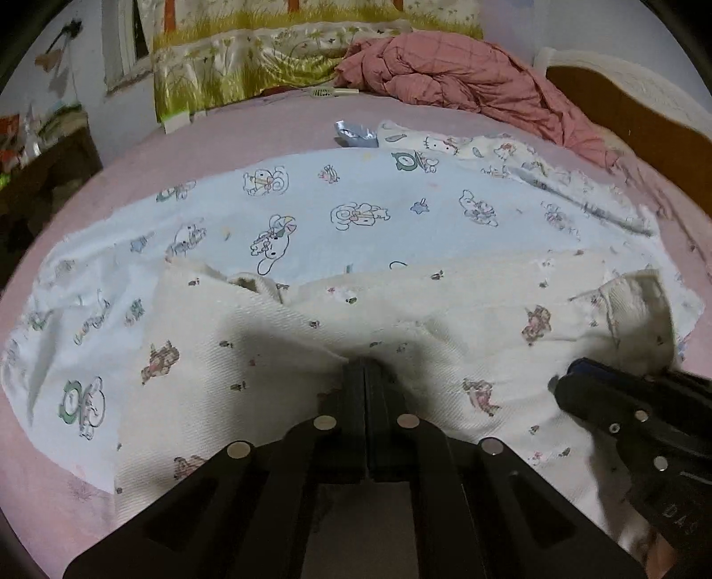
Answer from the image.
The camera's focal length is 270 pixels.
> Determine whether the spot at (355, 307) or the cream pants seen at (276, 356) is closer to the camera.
The cream pants seen at (276, 356).
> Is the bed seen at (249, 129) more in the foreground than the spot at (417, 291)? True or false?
False.
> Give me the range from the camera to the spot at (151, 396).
8.1 centimetres.
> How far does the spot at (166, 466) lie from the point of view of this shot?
7.0 centimetres.
